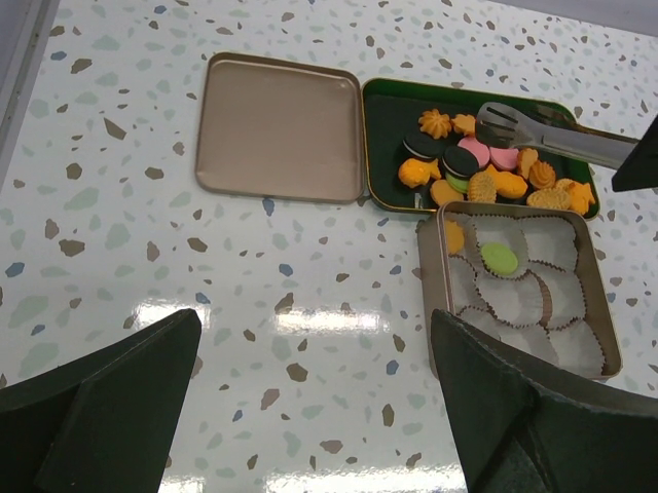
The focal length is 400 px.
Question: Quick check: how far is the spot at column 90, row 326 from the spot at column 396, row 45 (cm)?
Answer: 50.9 centimeters.

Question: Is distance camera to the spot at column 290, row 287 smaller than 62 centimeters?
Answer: Yes.

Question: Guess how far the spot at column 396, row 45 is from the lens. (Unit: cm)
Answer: 55.7 centimeters.

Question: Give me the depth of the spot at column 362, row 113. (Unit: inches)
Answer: 18.9 inches.

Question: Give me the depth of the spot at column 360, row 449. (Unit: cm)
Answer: 37.1 centimeters.

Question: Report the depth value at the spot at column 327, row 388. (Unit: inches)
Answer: 15.1 inches.

